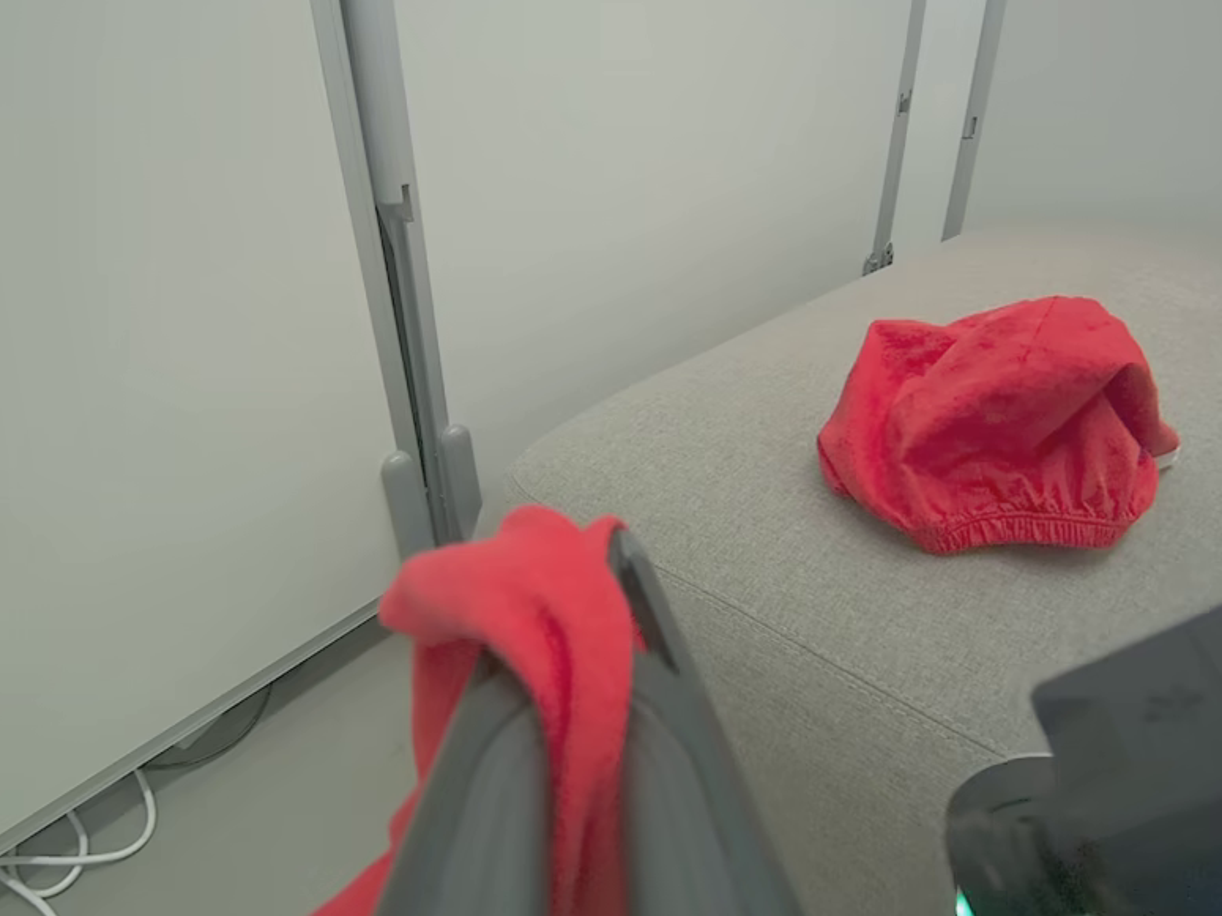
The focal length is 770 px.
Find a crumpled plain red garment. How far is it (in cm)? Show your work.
Position in the image: (998, 417)
Opposite edges: (993, 310), (1002, 545)
Span in pixels = √((1002 - 993)² + (545 - 310)²) = 235 px
Actual span ≈ 12.9 cm
Depth = focal length · actual span / span in pixels = 770 · 12.9 / 235 = 42.3 cm
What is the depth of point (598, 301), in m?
0.975
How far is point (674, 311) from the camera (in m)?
1.103
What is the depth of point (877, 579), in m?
0.431
